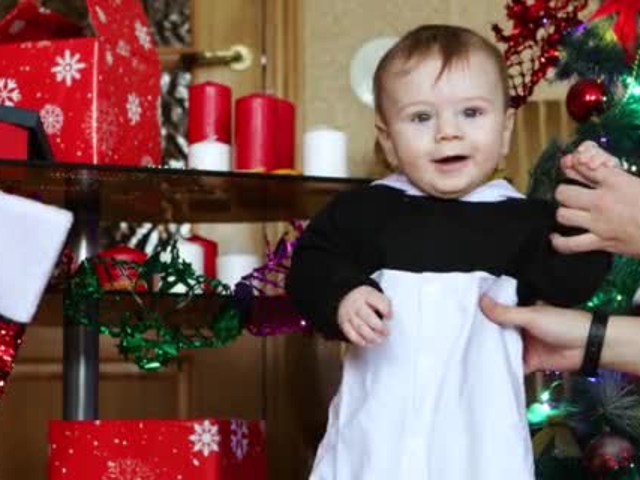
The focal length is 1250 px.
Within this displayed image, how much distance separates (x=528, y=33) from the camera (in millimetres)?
2169

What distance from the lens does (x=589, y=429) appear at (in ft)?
7.01

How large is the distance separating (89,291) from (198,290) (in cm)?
18

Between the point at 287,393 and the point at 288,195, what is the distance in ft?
2.54

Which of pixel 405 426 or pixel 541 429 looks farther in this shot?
pixel 541 429

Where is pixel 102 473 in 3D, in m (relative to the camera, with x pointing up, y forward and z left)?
(-0.37, 1.97, 0.34)

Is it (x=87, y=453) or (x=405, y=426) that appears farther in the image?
(x=87, y=453)

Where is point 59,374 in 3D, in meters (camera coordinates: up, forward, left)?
(-0.30, 2.81, 0.59)

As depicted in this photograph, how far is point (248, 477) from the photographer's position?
2.08 m

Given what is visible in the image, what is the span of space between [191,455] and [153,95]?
67cm

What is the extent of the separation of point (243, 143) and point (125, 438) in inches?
24.3

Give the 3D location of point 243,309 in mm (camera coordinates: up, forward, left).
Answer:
(-114, 2051, 125)

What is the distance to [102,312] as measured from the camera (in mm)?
2175

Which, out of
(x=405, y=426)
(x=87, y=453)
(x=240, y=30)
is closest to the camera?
(x=405, y=426)

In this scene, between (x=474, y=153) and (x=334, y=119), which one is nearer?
(x=474, y=153)

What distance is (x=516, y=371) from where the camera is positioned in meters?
1.42

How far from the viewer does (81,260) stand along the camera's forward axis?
2.18 meters

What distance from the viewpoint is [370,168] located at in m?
2.85

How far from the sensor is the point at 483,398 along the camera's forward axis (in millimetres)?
1372

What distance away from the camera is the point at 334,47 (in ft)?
9.43

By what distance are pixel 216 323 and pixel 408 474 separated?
0.75 metres

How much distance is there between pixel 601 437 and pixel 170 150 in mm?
1270

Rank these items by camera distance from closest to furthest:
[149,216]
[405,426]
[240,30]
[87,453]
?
[405,426]
[87,453]
[149,216]
[240,30]
